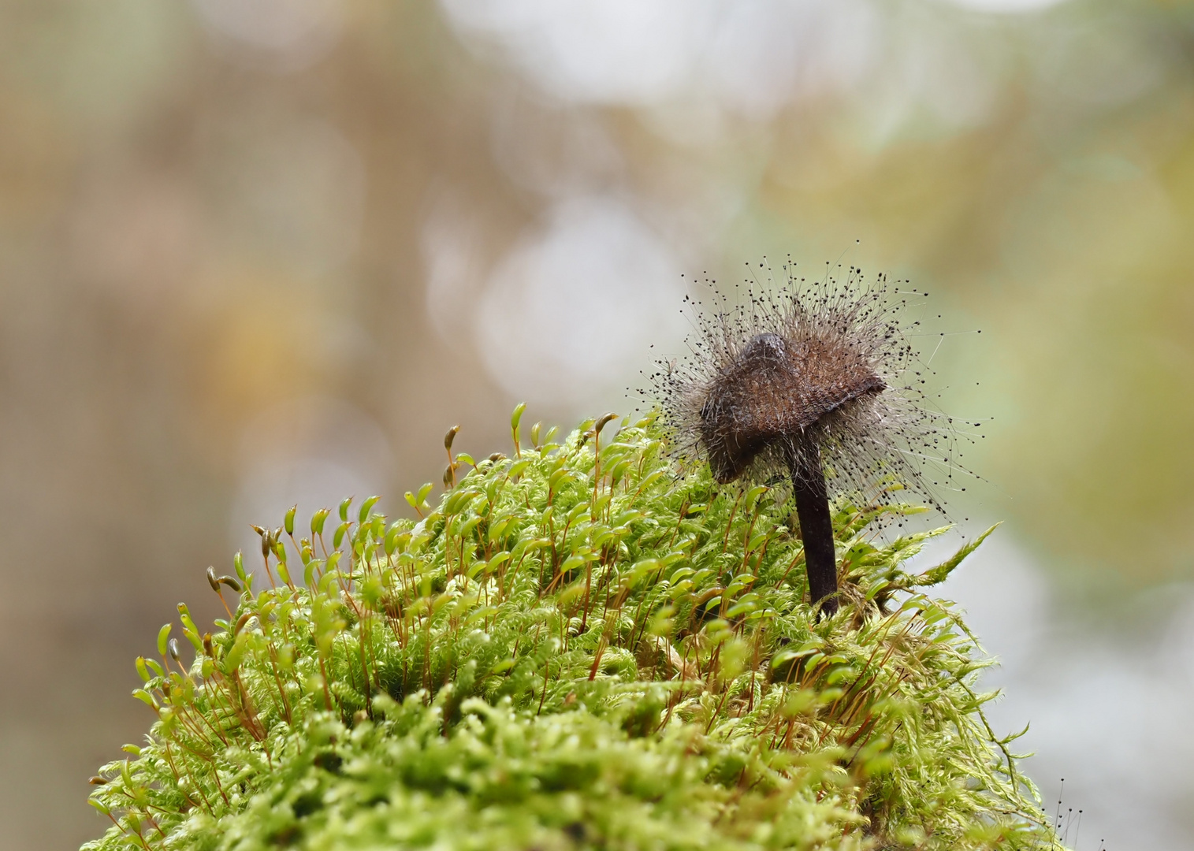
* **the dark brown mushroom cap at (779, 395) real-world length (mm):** 14
